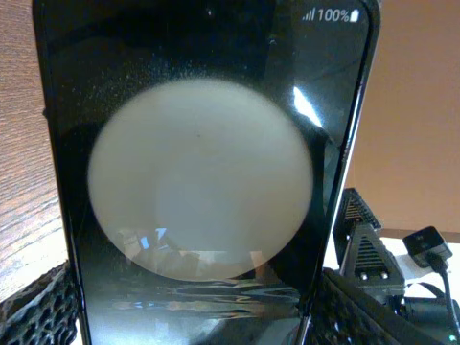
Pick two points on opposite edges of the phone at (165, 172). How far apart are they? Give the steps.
Physical span ≈ 7.1 cm
Edges: (57, 172), (345, 172)
Span in pixels = 345 - 57 = 288 px
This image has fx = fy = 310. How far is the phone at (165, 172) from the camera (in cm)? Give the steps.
Distance = focal length * physical span / span in pixels = 310 * 7.1 / 288 = 7.6 cm
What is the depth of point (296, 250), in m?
0.085
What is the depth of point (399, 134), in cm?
76.9
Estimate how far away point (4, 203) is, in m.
0.167
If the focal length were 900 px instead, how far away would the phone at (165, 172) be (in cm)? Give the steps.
Distance = focal length * physical span / span in pixels = 900 * 7.1 / 288 = 22.2 cm
